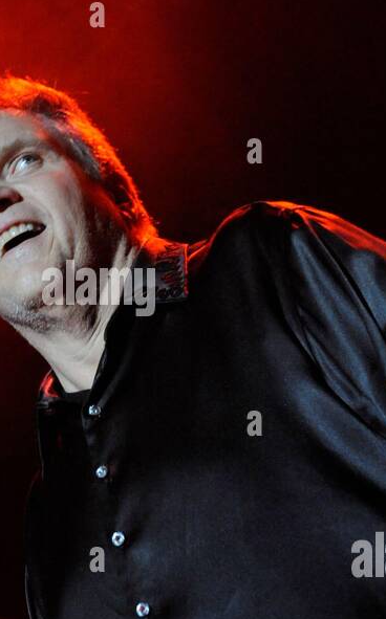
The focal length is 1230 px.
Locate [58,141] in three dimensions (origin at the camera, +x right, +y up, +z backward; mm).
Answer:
(-239, 298, -2183)

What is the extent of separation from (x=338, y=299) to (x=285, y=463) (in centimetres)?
24

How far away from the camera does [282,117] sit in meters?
3.32

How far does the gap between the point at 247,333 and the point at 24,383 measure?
209 centimetres

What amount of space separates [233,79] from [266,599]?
1889mm

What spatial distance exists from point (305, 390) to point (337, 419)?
0.20 feet

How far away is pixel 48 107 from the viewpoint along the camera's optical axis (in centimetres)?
223

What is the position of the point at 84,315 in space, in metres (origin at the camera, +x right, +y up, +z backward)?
(-0.18, -0.01, -2.00)

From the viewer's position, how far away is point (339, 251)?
1727 millimetres

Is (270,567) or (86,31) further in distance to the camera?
(86,31)

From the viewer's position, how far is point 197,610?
1.69 meters

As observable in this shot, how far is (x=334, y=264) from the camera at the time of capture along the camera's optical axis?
67.9 inches

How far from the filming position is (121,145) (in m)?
3.28

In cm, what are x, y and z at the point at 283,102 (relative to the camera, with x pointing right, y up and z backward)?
(24, 55, -330)

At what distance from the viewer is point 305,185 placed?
338 cm

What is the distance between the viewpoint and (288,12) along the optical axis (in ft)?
10.5

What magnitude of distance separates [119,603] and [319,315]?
51 cm

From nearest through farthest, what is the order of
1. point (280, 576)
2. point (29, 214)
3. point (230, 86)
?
point (280, 576) → point (29, 214) → point (230, 86)

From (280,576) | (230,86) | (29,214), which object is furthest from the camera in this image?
(230,86)

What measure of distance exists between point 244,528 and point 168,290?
43 cm

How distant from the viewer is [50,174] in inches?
81.6

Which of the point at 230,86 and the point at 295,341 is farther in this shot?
the point at 230,86

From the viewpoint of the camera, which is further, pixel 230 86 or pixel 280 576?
pixel 230 86
